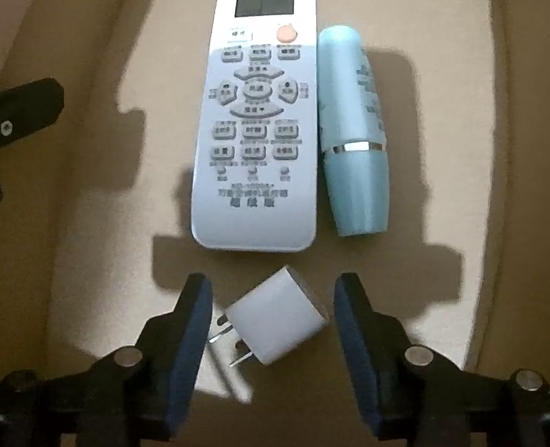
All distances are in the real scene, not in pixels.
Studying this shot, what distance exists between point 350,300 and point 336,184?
0.163ft

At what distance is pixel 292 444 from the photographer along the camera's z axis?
15.4 cm

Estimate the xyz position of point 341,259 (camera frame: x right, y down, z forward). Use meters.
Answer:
(0.027, 0.015, 0.157)

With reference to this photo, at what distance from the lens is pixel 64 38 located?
0.455 feet

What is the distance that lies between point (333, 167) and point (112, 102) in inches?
4.65

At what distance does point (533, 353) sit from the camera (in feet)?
0.349

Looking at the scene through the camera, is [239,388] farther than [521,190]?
Yes

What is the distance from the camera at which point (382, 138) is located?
137mm

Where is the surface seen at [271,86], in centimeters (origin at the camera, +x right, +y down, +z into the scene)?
(-0.1, -5.4, 14.3)

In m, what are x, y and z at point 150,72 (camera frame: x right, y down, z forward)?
(-0.063, -0.075, 0.174)

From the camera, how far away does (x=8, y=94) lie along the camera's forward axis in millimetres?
103

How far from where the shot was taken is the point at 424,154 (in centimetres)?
15.5

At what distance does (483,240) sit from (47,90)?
0.624 ft

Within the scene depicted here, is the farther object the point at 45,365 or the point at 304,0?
the point at 45,365

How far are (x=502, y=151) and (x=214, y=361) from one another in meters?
0.161

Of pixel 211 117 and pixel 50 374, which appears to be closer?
pixel 211 117

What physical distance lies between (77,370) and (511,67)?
10.35 inches

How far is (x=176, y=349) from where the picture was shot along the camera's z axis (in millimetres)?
82

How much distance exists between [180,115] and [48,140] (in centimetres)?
6.5

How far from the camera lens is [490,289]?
5.83 inches

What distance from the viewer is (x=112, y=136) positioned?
6.82 inches
